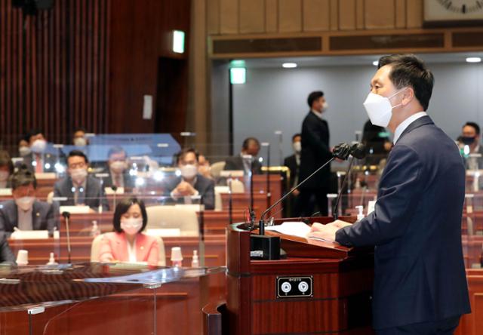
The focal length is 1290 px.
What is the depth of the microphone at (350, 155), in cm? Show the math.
Edge pixels: (338, 145), (337, 219)
True size parallel to the image plane ~ 26.3 cm
Apparent size = sqrt((338 - 337)**2 + (219 - 145)**2) = 74 px
Depth = focal length * true size / apparent size = 1290 * 26.3 / 74 = 458.5 cm
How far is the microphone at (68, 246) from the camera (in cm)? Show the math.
Edge pixels: (66, 211), (67, 262)
True size parallel to the image plane ~ 39.0 cm
Apparent size = sqrt((67 - 66)**2 + (262 - 211)**2) = 51 px
Depth = focal length * true size / apparent size = 1290 * 39.0 / 51 = 986.5 cm
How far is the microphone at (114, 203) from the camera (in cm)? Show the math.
Edge pixels: (114, 185), (114, 209)
True size parallel to the image plane ~ 22.9 cm
Apparent size = 209 - 185 = 24 px
Depth = focal length * true size / apparent size = 1290 * 22.9 / 24 = 1230.9 cm
